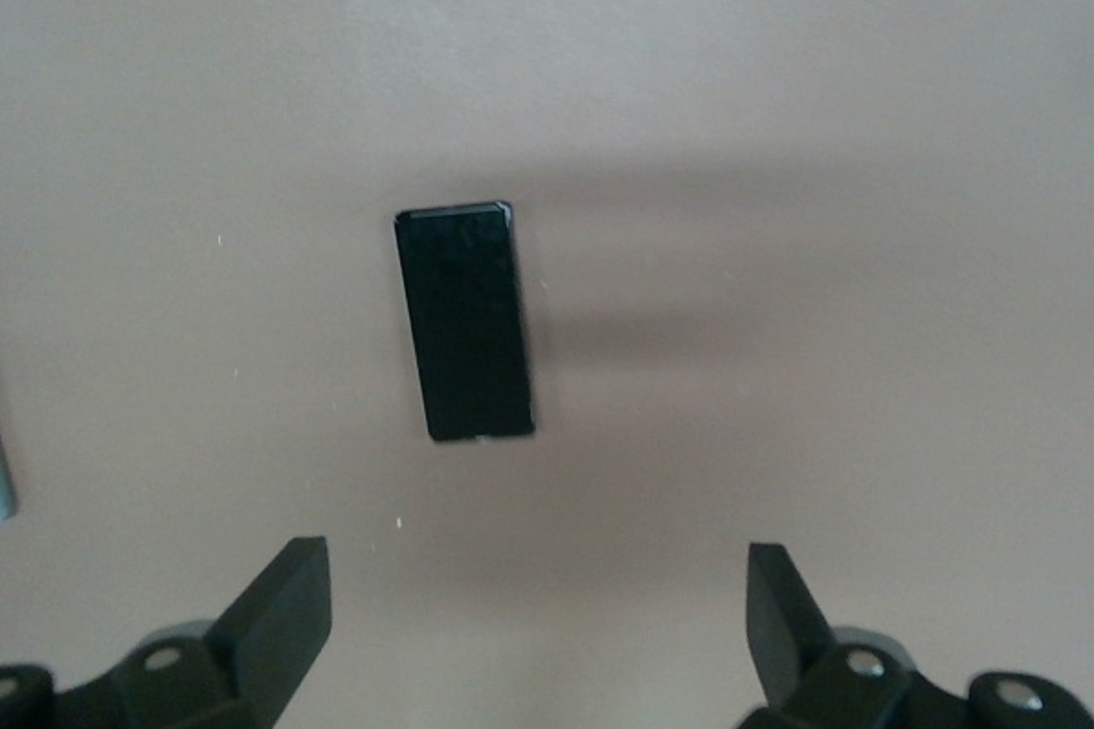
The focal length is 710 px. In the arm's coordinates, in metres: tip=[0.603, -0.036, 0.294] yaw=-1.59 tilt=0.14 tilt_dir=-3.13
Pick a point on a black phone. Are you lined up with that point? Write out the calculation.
Black phone: pixel (459, 265)
Going straight down, the gripper lands at: (567, 272)
Gap right in the picture ≈ -0.067 m
Gap up in the picture ≈ 0.008 m
Picture right, in the arm's axes = (cos(yaw), sin(yaw)) = (cos(-1.59), sin(-1.59)) = (-0.019, -1.000)
Picture up, in the arm's axes = (-sin(yaw), cos(yaw)) = (1.000, -0.019)
Move = gap right × picture right + gap up × picture up = -0.067 × (-0.019, -1.000) + 0.008 × (1.000, -0.019) = (0.009, 0.067) m
Goal = tip + move = (0.603, -0.036) + (0.009, 0.067) = (0.612, 0.031) m
Distance to move = √(0.009² + 0.067²) = 0.068 m
Lined up (within 0.02 m)? 0.068 ≥ 0.02, so no
